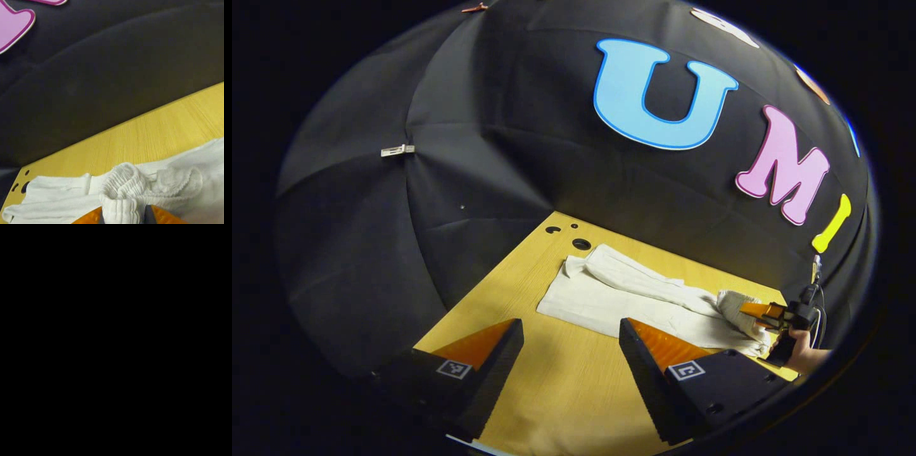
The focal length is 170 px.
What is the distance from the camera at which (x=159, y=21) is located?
0.905 ft

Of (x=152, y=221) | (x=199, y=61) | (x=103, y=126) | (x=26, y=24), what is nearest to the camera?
(x=152, y=221)

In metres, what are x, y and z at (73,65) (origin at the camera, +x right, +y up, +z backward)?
(-0.079, 0.110, -0.327)

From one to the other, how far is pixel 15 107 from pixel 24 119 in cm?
4.5

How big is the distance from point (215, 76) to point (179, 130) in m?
0.205

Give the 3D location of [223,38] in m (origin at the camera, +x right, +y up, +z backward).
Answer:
(0.252, 0.211, -0.288)

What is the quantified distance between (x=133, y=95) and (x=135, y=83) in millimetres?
35

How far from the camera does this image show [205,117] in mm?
295

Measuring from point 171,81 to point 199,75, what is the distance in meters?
0.076

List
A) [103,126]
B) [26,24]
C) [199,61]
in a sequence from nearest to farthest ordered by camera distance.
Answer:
[26,24] → [199,61] → [103,126]

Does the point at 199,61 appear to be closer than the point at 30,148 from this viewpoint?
Yes

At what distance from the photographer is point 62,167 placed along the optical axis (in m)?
0.419

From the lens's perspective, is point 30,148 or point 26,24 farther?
point 30,148

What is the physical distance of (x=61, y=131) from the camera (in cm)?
44.4

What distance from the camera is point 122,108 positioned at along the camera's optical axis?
41.1 centimetres

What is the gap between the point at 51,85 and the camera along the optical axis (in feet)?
1.152

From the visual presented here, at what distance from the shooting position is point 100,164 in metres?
0.346

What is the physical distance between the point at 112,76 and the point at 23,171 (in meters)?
0.534

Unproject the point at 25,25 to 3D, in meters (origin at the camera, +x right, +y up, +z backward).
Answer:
(-0.168, 0.201, -0.249)

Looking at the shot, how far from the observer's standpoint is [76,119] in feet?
1.382

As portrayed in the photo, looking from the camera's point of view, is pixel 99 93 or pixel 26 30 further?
pixel 99 93

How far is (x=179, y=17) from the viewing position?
26.7cm

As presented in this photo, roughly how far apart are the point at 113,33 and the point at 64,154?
1.287 feet
